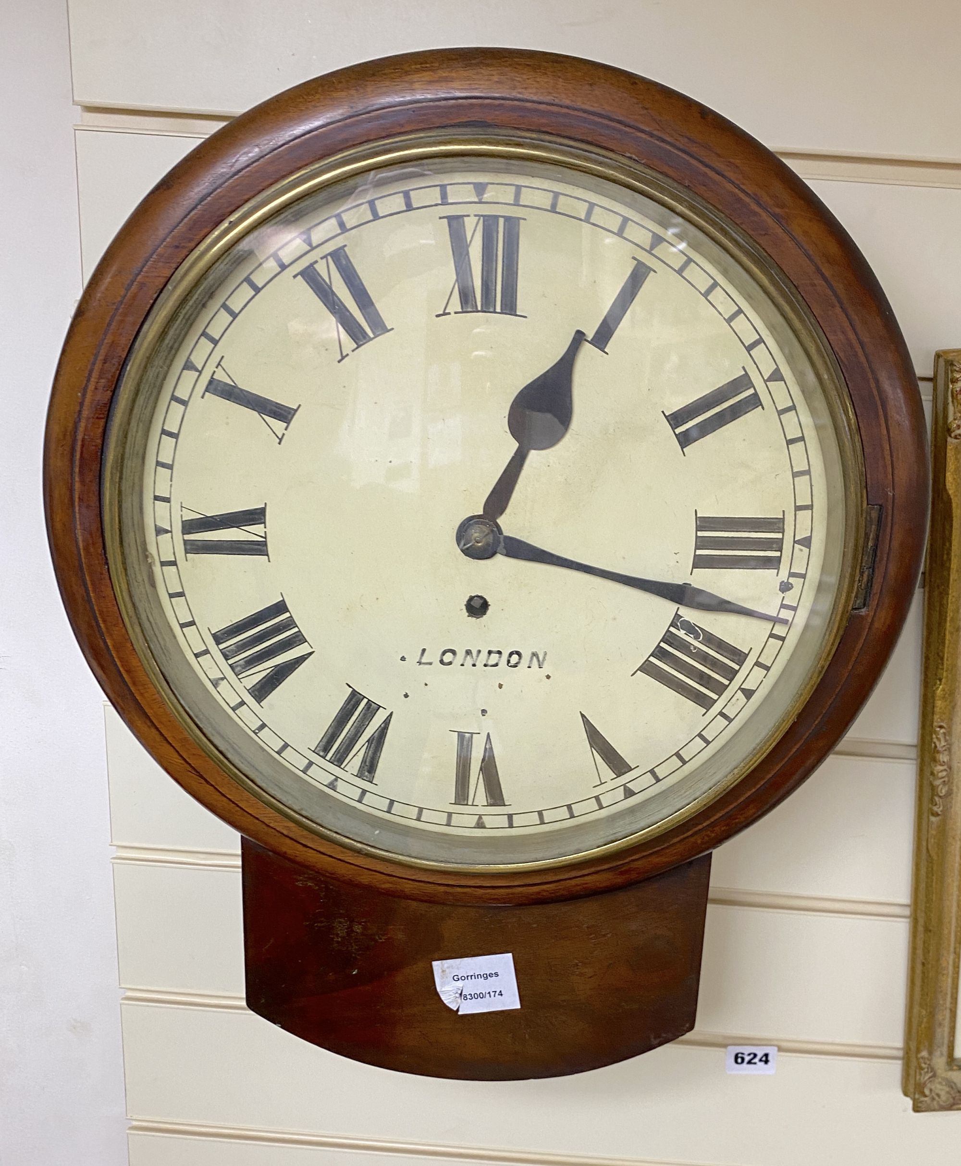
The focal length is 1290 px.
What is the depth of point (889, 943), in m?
0.700
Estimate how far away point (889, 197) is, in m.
0.640
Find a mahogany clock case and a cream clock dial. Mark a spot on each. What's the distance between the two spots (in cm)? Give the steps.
Mahogany clock case: at (583, 126), depth ≈ 52.7 cm
Cream clock dial: at (482, 511), depth ≈ 56.1 cm
Gap across the image ≈ 16.1 cm
Depth gap = 56.1 - 52.7 = 3.4 cm
Total distance = sqrt(gap across the image^2 + depth gap^2) = sqrt(16.1^2 + 3.4^2) = 16.5 cm
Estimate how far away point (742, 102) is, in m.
0.631
